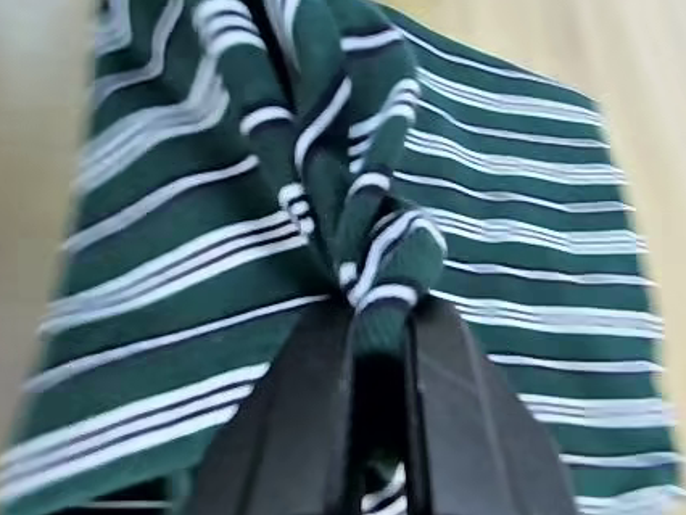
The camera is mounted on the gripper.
Input: Which has more distance from the camera: the spot at pixel (309, 340) or the spot at pixel (453, 208)? Use a full sentence.
Output: Comparing the spot at pixel (453, 208) with the spot at pixel (309, 340), the object at greater depth is the spot at pixel (453, 208).
Input: Please tell me whether the cloth @ (359, 222) or the spot at pixel (174, 382) is farther from the camera. Use a full sentence.
Output: Of the cloth @ (359, 222) and the spot at pixel (174, 382), the more distant from the viewpoint is the spot at pixel (174, 382).
Input: Find the depth of the spot at pixel (416, 364). (in centimetres) Use a full sentence.
Output: Seen from the camera, the spot at pixel (416, 364) lies at a depth of 6.8 centimeters.
Input: How much distance separates the camera from the spot at pixel (430, 298) in centimetres? Use a full sentence.
Output: The depth at the spot at pixel (430, 298) is 8.0 centimeters.
Input: How far away does the spot at pixel (351, 102) sit from the point where this was shot in centimetres? Use a full sentence.
Output: The z-distance from the camera to the spot at pixel (351, 102) is 9.8 centimeters.
